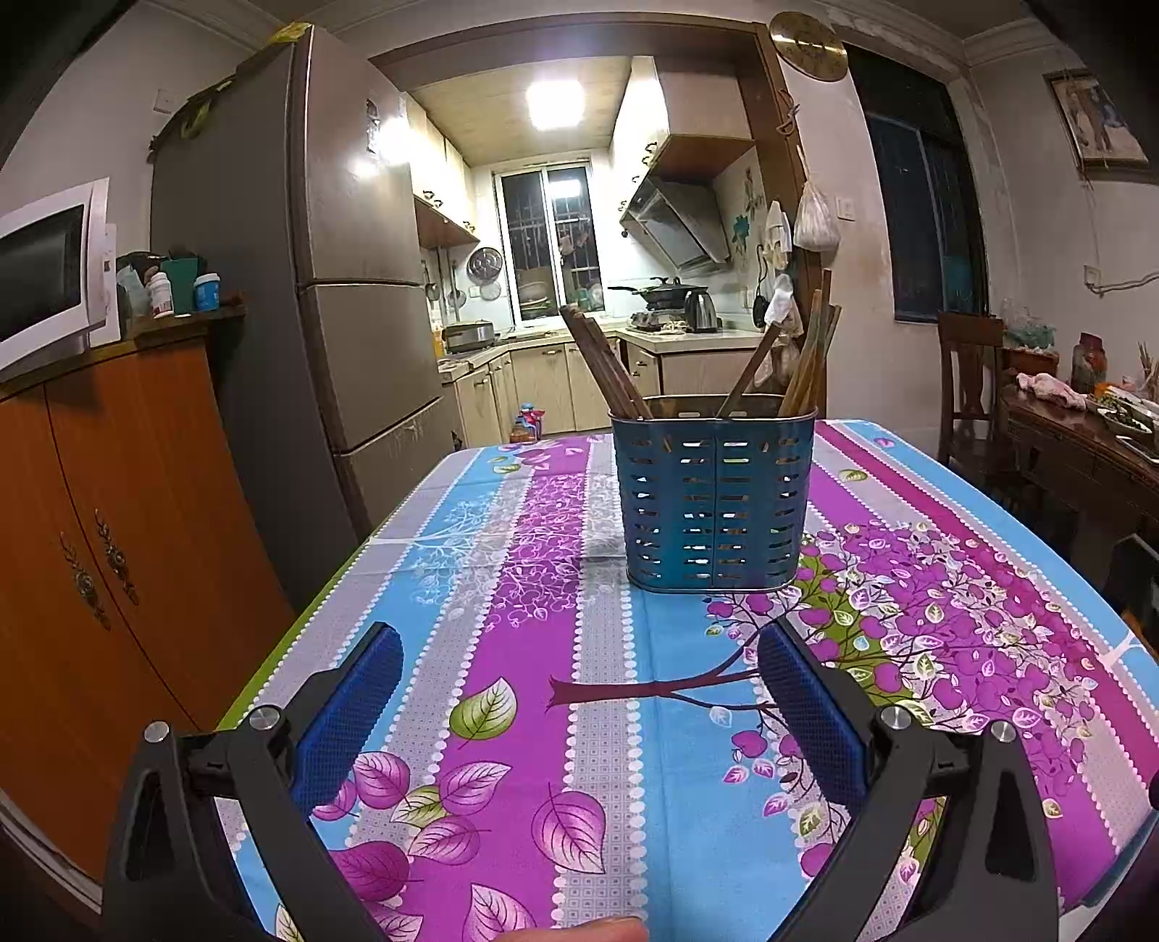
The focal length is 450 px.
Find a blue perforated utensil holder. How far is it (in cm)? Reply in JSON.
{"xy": [714, 495], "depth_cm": 30.8}
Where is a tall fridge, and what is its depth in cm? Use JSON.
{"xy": [287, 191], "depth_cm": 60.0}
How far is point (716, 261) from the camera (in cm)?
205.7
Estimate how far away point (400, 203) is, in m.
1.001
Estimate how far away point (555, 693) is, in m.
0.270
